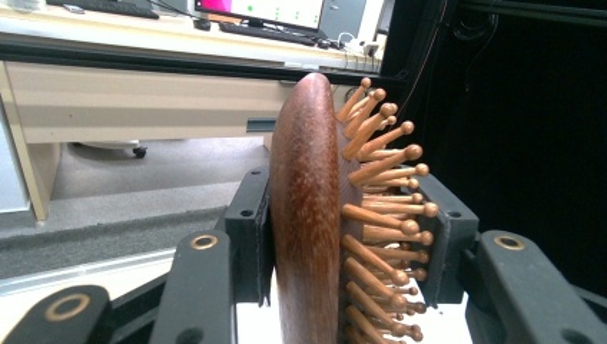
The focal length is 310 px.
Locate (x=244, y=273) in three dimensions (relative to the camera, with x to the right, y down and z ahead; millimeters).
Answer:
(-16, 27, 82)

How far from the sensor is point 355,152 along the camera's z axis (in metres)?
0.10

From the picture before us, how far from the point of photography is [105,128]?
3.744ft

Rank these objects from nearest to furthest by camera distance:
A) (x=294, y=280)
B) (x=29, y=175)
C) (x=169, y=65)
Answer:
1. (x=294, y=280)
2. (x=169, y=65)
3. (x=29, y=175)

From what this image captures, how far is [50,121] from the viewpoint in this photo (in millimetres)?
1050

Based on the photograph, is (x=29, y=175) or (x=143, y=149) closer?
(x=29, y=175)

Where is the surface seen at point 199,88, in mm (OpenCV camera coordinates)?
(-407, -327, 1209)

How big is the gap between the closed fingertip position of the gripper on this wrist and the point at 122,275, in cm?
33.5

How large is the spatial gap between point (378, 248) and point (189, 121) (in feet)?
4.27

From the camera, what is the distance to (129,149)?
1.73m

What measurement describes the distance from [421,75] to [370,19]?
3.59 meters

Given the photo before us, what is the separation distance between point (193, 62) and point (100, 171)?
3.307 feet

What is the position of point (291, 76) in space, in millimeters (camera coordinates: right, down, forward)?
(-42, -311, 1012)

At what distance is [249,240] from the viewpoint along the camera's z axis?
0.08 m

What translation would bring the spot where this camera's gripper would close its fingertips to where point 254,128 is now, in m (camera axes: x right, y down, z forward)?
(-0.238, -0.208, 1.310)

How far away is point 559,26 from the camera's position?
0.95 metres

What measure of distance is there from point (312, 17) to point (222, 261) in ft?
5.57

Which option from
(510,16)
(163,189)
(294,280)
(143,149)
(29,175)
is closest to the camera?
(294,280)

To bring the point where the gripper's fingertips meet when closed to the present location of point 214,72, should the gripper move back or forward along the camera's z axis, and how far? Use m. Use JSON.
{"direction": "forward", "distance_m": 0.774}

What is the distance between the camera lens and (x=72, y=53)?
0.72 meters

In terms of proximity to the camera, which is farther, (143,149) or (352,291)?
(143,149)

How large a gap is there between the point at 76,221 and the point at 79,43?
69.2cm

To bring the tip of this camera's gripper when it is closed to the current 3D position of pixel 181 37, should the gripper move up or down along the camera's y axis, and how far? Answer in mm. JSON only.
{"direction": "up", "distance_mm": 467}

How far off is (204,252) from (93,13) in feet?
4.33

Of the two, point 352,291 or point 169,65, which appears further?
point 169,65

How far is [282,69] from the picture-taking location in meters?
0.98

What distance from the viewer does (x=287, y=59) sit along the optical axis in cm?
125.9
